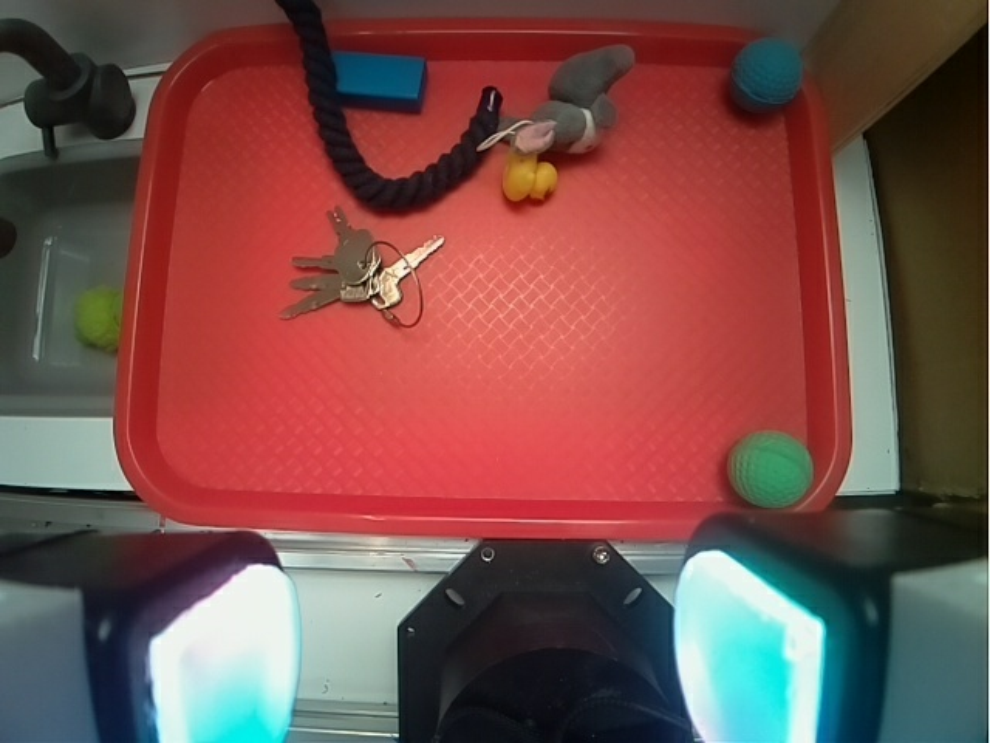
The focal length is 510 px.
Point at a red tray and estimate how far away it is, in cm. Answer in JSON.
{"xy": [619, 386], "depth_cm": 30.3}
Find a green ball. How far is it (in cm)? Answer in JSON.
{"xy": [771, 471], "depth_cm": 27.2}
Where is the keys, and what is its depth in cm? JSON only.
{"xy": [351, 274], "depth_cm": 30.7}
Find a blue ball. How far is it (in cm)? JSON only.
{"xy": [764, 73], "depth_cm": 27.7}
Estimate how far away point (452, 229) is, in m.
0.311
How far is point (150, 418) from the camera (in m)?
0.305
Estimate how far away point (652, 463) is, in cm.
29.9
